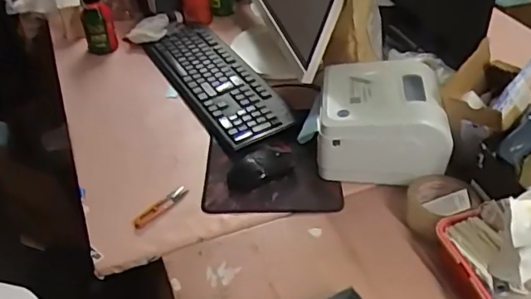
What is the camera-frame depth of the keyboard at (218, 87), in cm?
103.8
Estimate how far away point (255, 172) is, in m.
0.845
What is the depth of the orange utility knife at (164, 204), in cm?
82.1
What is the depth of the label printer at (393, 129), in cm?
85.6
